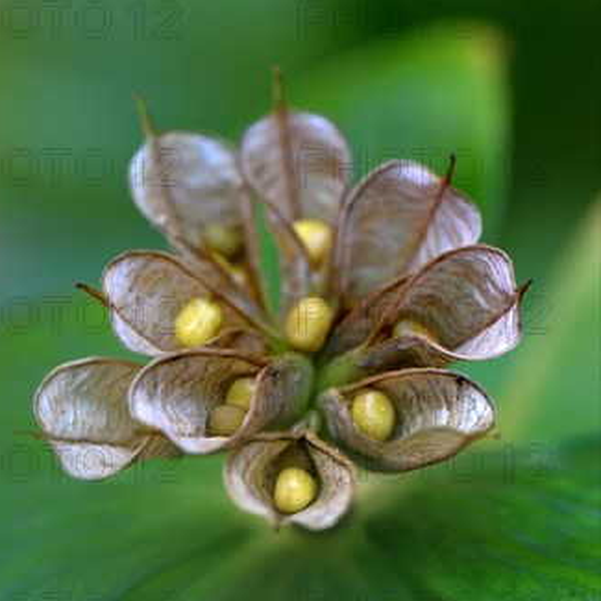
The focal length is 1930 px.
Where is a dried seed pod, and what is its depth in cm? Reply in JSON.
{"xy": [296, 183], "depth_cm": 11.6}
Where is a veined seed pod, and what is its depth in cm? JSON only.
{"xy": [208, 391], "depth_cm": 10.3}
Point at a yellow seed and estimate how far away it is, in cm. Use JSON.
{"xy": [309, 324], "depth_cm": 10.7}
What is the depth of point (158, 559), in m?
0.111
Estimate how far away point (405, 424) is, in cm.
10.2
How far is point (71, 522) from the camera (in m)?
0.113
